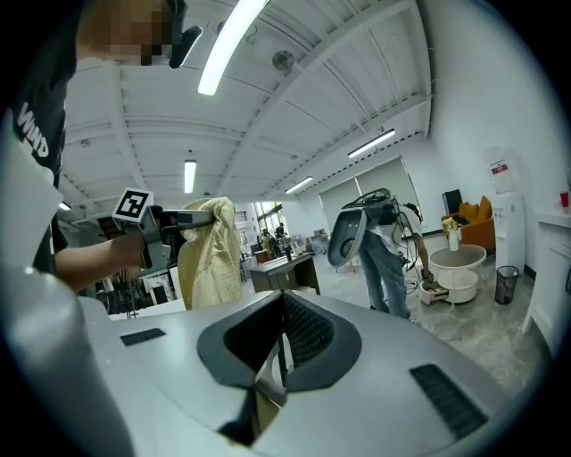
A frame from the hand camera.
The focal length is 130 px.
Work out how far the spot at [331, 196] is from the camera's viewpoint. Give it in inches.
179.4in
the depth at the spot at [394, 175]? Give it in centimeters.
316.4cm
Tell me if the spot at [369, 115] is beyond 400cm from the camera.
nope
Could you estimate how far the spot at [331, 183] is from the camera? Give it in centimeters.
444.9cm
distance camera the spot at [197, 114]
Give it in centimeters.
129.8cm
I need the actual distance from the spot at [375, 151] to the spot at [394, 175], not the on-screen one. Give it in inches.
35.8in
